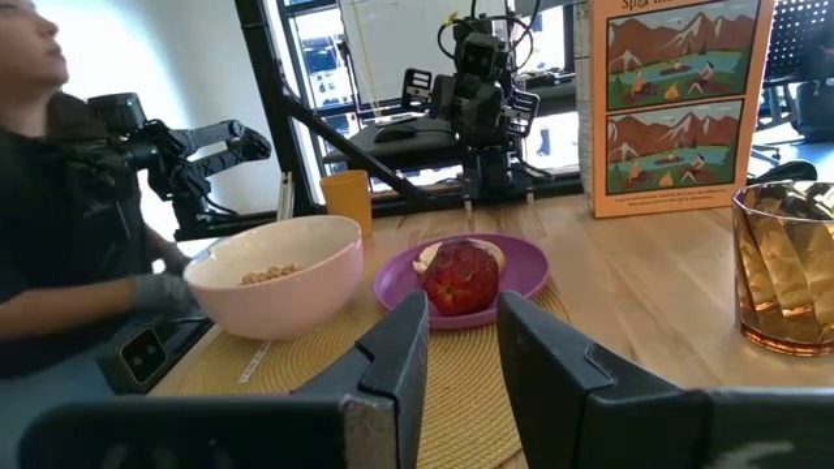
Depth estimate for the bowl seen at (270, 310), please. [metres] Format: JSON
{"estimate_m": 0.374}
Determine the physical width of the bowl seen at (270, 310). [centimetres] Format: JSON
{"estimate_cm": 15.4}
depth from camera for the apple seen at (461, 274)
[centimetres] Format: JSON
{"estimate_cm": 38.0}
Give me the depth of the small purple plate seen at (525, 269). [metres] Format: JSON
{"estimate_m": 0.464}
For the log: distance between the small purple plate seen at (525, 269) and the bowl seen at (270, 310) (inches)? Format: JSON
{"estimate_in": 10.4}
